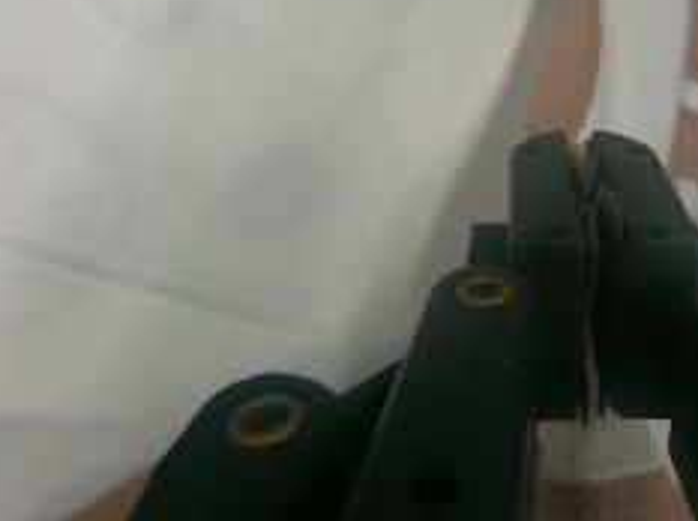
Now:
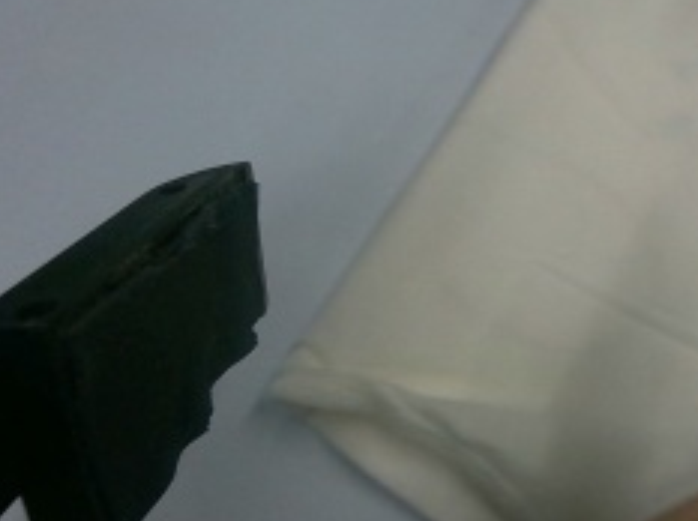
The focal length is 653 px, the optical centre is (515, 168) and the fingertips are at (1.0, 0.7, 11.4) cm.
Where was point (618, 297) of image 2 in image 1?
[62, 249]
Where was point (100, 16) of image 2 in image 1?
out of view
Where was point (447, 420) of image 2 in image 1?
out of view
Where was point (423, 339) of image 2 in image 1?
out of view
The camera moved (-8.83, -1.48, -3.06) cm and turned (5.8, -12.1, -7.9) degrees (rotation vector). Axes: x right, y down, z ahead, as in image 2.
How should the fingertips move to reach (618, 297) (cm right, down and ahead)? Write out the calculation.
Match in image 1: (62, 249)
Lens distortion: small
With the camera's turn undone = (62, 249) rotated by (-5.8, 12.1, 7.9) degrees = (228, 256)
Disparity in x = 228 − 618 = -390 px
Pixels from centre = 228 − 515 = -287 px
Depth = (focal length × move right − pixels from centre × move ahead) ÷ disparity = (653 × (-8.83) − (-287) × (-3.06)) ÷ (-390) = (-5765.99 − 878.22) ÷ (-390) = -6644.21 ÷ (-390) = 17.0 cm
Right of the camera = (x − centre x) × depth ÷ focal length = (618 − 515) × 17.0 ÷ 653 = 2.7 cm
Down from the camera = (y − centre y) × depth ÷ focal length = (297 − 168) × 17.0 ÷ 653 = 3.4 cm
Offset = (right, down, depth) − fingertips = (2.7, 3.4, 17.0) − (1.0, 0.7, 11.4) = (1.7, 2.7, 5.6) cm
Would closing now pinch that exact spot? no
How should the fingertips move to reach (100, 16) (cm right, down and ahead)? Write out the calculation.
Match in image 1: out of view, so can't triangulate
Estimated depth ≈ 20.9 cm
Right of the camera = (x − centre x) × depth ÷ focal length = (100 − 515) × 20.9 ÷ 653 = -13.3 cm
Down from the camera = (y − centre y) × depth ÷ focal length = (16 − 168) × 20.9 ÷ 653 = -4.9 cm
Offset = (right, down, depth) − fingertips = (-13.3, -4.9, 20.9) − (1.0, 0.7, 11.4) = (-14.3, -5.6, 9.5) cm
Would closing now pinch that exact spot? no
